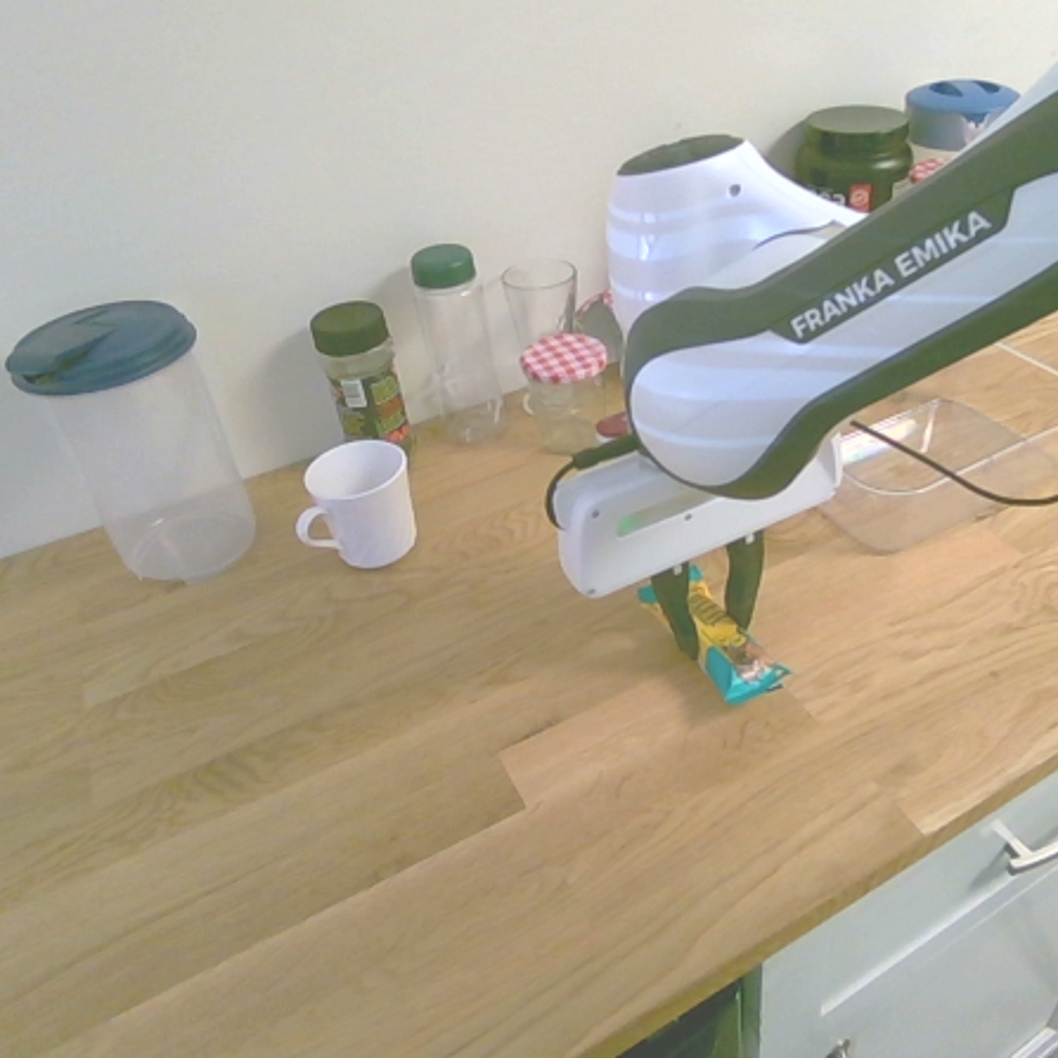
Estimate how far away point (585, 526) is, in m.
0.550
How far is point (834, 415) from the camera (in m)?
0.367
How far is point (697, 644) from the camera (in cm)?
65.5
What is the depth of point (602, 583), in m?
0.576
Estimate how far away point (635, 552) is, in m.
0.578
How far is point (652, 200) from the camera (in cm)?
46.6
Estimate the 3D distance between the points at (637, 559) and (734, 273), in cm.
21.8
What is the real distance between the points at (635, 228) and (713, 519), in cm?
20.0
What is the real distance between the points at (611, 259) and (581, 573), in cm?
18.8
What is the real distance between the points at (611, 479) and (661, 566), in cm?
7.5
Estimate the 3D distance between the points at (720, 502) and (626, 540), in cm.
6.8
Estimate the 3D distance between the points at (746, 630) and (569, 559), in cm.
16.7
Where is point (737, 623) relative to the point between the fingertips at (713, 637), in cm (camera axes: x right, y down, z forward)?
1.7, -1.1, -0.4
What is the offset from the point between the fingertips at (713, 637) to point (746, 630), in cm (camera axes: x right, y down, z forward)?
2.4, -0.6, -0.4
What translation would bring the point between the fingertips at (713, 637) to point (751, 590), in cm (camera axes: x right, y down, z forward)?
2.5, -3.7, -2.2
